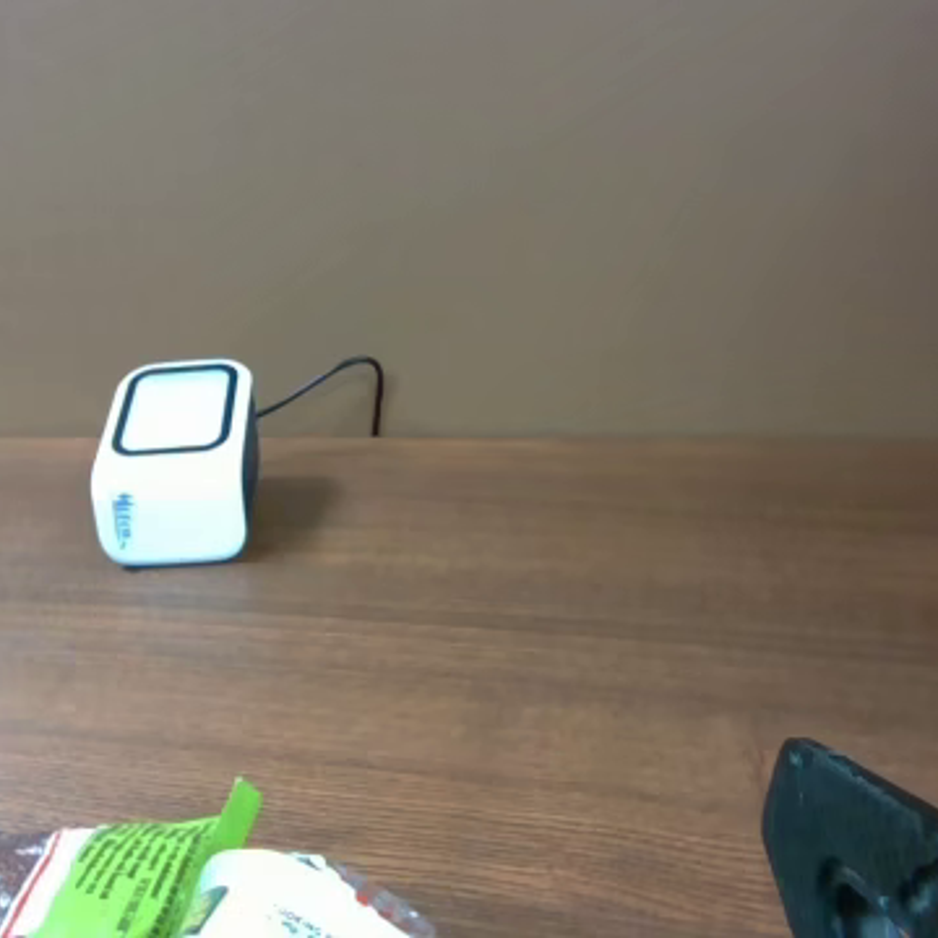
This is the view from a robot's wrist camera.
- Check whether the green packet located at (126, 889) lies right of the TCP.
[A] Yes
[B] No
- B
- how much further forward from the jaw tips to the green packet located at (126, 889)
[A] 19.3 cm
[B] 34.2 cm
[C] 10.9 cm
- C
